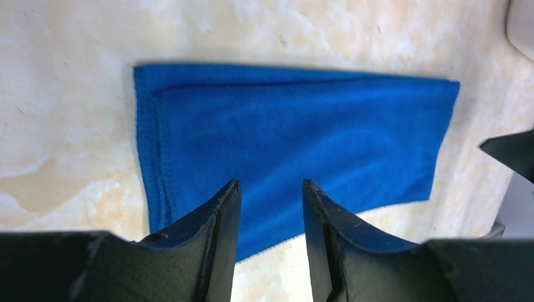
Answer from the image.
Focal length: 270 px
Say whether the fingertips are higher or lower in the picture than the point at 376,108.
Lower

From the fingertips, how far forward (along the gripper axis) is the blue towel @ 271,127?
About 6.7 centimeters

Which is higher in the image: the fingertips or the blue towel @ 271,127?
The blue towel @ 271,127

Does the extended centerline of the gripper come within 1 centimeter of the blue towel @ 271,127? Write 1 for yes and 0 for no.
0

